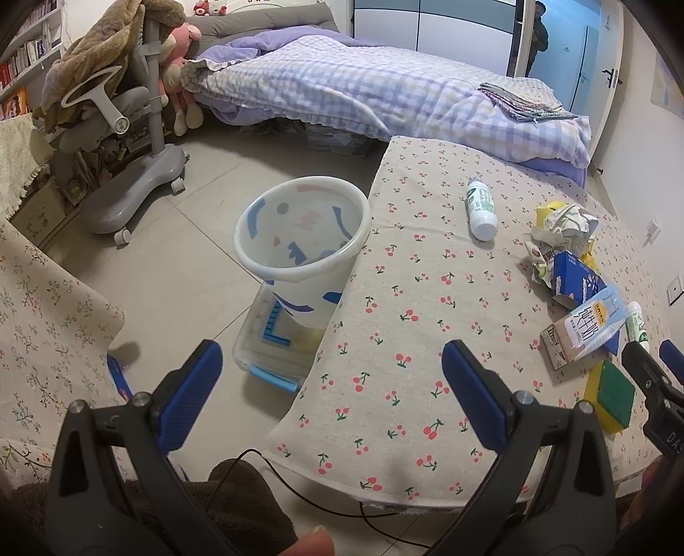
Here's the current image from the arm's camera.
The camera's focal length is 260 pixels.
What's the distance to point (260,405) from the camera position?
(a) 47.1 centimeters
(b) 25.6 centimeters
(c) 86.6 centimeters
a
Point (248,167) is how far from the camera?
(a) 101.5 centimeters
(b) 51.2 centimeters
a
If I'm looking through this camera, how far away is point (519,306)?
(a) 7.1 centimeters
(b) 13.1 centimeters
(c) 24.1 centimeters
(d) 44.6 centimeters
c
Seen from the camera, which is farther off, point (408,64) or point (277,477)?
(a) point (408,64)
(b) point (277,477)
a
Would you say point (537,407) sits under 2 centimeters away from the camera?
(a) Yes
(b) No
b
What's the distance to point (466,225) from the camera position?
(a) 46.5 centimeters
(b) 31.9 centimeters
b
